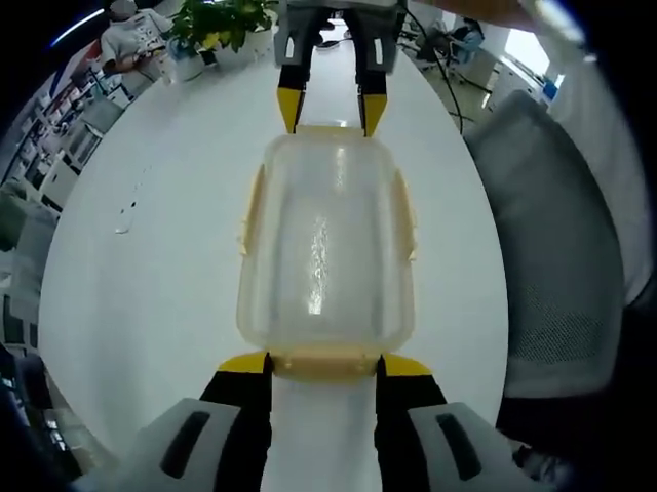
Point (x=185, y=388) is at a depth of 178 millimeters.
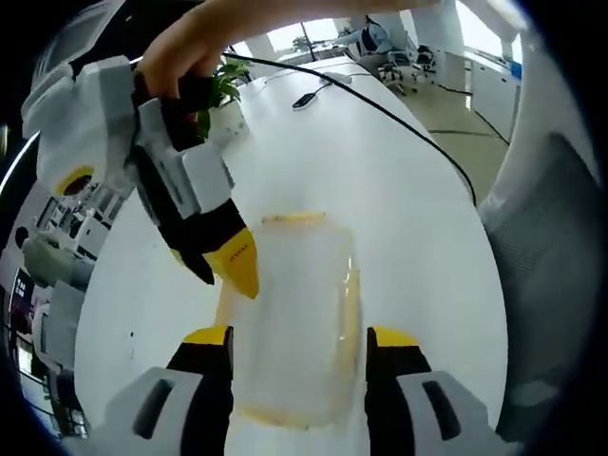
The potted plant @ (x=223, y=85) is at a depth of 419 millimeters.
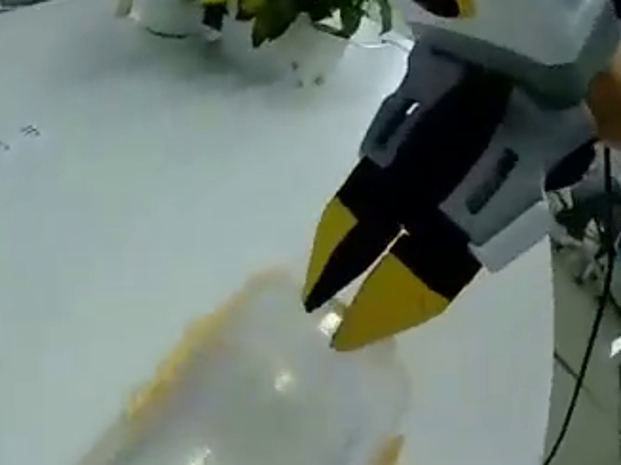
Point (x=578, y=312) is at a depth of 2197 millimeters.
